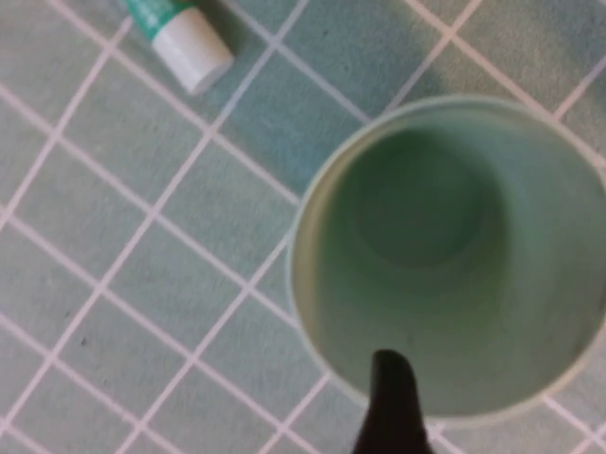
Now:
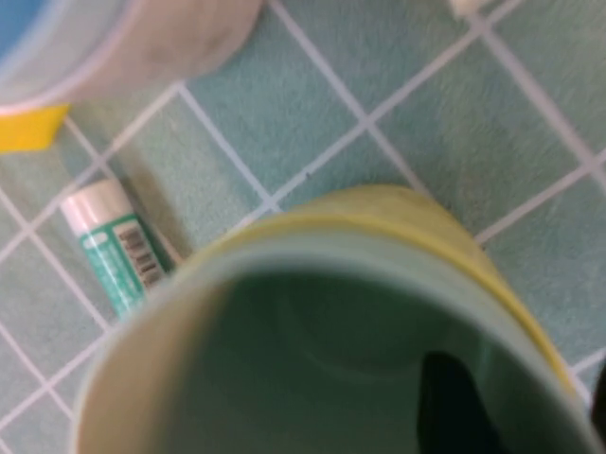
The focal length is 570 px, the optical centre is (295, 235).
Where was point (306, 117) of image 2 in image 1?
out of view
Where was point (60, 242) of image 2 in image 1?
out of view
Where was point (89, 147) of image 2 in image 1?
out of view
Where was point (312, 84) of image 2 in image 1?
out of view
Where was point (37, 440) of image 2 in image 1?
[50, 214]
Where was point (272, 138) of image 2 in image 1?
out of view
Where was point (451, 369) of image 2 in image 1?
on the gripper
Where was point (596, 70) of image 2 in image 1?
out of view
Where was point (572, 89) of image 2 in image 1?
out of view
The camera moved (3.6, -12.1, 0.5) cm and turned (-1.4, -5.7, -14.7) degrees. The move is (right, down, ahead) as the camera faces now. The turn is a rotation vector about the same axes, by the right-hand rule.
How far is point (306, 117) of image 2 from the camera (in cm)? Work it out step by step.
Same point in image 1: out of view, so can't triangulate
Estimated depth ≈ 18.4 cm
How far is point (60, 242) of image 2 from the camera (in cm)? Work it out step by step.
Same point in image 1: out of view, so can't triangulate
Estimated depth ≈ 21.4 cm
